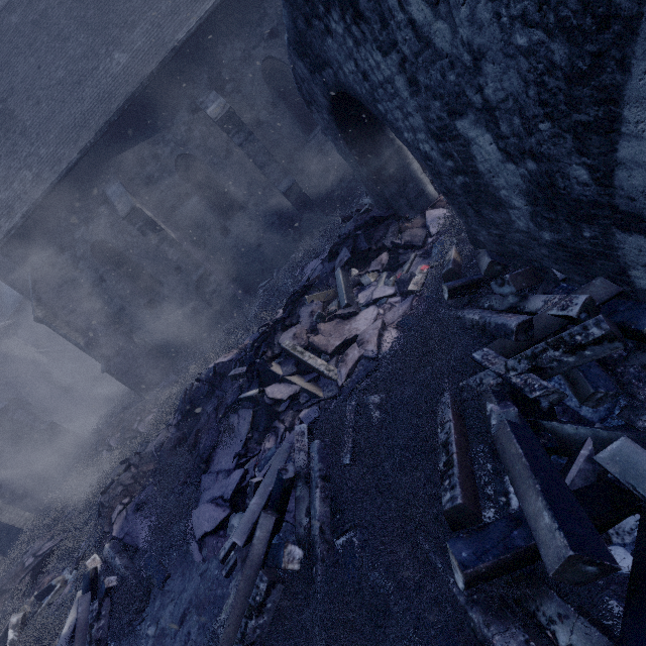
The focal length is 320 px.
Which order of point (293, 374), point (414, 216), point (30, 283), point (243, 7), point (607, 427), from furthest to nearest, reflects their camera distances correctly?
point (30, 283) → point (243, 7) → point (414, 216) → point (293, 374) → point (607, 427)

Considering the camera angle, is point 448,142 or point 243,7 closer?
point 448,142

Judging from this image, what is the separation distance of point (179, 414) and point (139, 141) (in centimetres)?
918

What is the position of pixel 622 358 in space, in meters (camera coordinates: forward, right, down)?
(2.49, 2.31, 0.28)

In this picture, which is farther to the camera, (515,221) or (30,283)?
(30,283)

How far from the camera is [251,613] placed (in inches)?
111

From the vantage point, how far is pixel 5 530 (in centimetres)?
1166

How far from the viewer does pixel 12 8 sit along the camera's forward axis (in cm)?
1169

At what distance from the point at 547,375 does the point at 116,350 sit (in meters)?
13.9

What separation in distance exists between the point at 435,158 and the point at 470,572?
3506 mm

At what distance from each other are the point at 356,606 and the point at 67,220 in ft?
45.4

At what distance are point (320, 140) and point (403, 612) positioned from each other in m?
12.9

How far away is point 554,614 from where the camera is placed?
69.1 inches

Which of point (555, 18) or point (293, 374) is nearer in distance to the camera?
point (555, 18)

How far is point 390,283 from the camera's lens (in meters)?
5.96

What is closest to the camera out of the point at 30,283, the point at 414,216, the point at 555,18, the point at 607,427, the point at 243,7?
the point at 555,18

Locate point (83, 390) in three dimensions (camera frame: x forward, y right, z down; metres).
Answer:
(20.39, -15.13, 4.24)

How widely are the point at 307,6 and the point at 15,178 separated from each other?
12906mm

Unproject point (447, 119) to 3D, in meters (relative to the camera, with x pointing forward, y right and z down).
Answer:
(2.69, 1.04, -1.69)

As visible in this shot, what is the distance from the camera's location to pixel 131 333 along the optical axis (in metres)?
13.0

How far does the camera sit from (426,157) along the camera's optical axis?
3520 millimetres

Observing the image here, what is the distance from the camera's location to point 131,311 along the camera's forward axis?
12.7 meters

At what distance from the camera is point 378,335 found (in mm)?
4828
